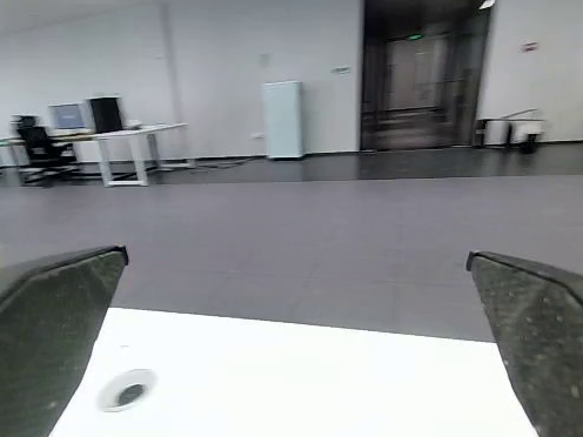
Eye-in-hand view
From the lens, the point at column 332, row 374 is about 359 millimetres away.
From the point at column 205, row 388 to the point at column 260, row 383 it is 57 millimetres.
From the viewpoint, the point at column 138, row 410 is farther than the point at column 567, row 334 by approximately 275 millimetres.
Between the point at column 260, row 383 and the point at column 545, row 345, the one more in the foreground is the point at column 545, row 345.
